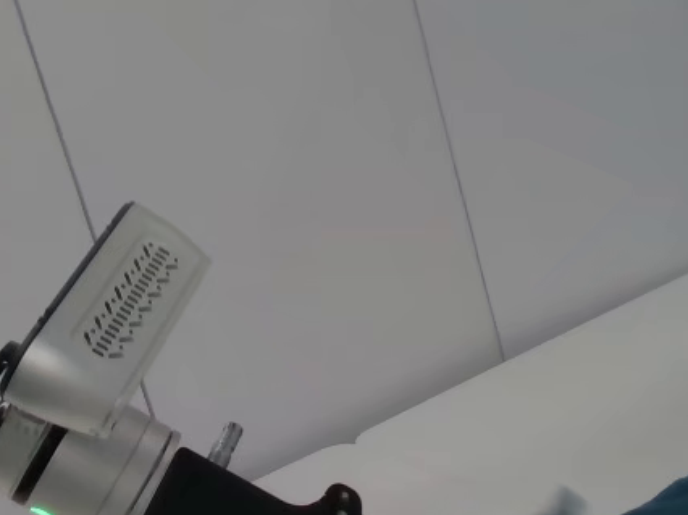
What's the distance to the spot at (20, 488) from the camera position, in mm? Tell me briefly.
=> Roughly 401 millimetres.
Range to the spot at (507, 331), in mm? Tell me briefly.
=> It's roughly 1012 millimetres from the lens.
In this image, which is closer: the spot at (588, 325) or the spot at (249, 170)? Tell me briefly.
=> Looks like the spot at (249, 170).
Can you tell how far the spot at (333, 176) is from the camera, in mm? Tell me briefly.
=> Looks like 902 millimetres.
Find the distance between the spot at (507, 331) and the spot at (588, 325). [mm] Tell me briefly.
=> Close to 103 millimetres.
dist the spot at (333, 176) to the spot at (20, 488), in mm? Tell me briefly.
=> Roughly 543 millimetres in a straight line.
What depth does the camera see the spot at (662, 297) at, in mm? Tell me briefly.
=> I'd say 1086 millimetres.
